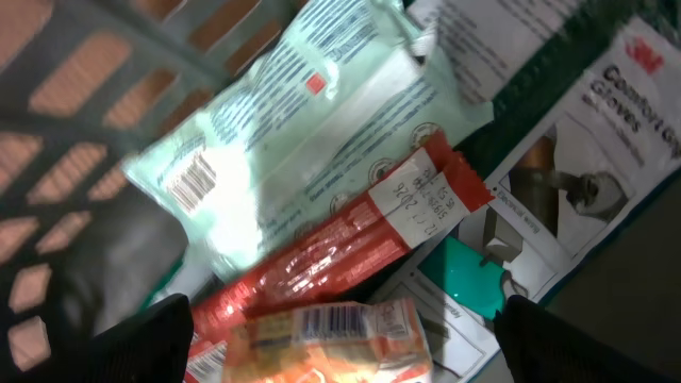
Which way must you shift to be aligned with the barcode @ (x=193, y=184): left or right? Tell me briefly. Left, as far as I can tell.
With 0.1 m more along my pointing direction, would I still be short of the barcode @ (x=193, y=184)? Reply YES or NO. NO
